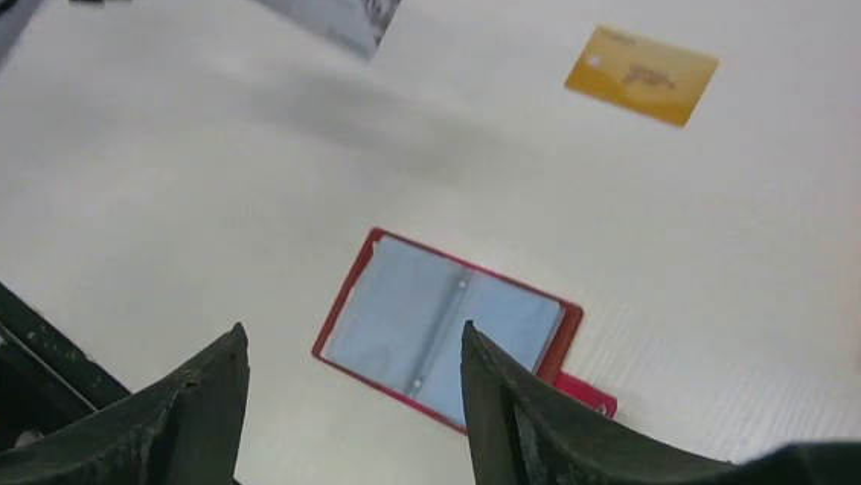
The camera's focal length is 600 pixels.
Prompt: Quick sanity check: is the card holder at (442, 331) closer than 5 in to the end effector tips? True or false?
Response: false

